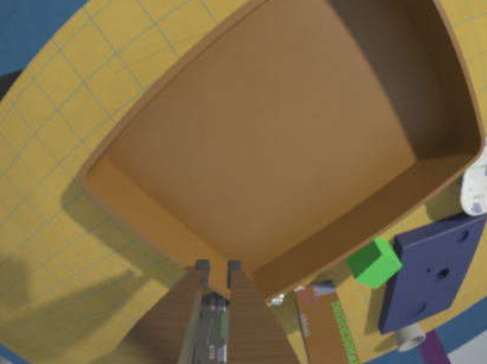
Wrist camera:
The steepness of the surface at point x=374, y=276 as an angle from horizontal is 0°.
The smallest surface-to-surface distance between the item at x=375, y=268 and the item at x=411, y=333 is 19.8 centimetres.
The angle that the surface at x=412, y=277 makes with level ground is 0°.
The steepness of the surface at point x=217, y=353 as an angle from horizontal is 90°.
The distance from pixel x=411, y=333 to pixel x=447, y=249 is 18.1 centimetres.
